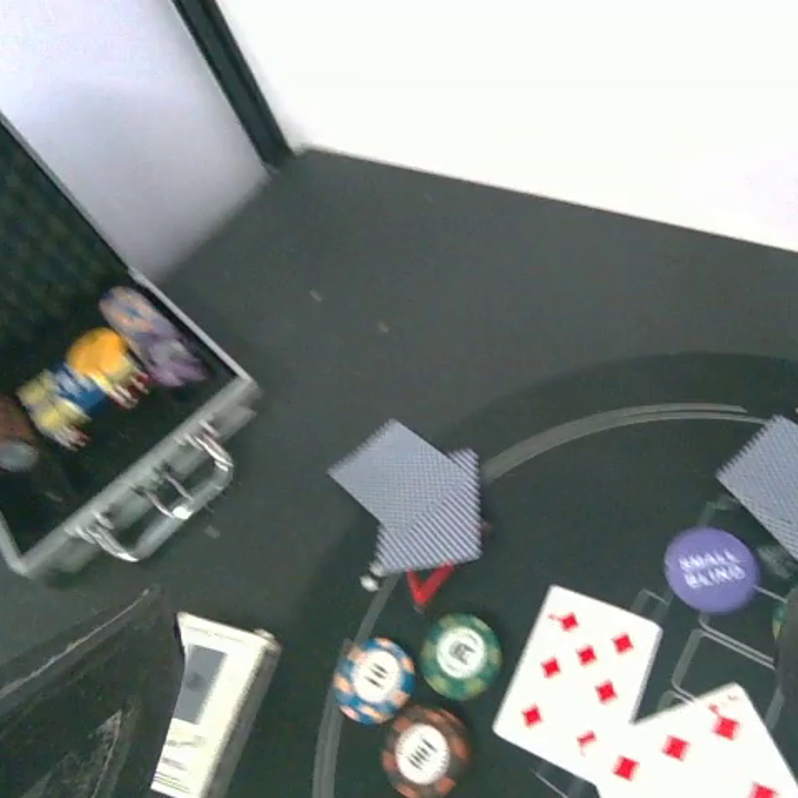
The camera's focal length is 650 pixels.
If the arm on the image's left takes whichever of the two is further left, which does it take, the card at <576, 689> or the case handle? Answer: the case handle
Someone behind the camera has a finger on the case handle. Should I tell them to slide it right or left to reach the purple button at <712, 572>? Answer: right
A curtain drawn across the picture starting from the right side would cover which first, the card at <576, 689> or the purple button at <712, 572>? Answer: the purple button
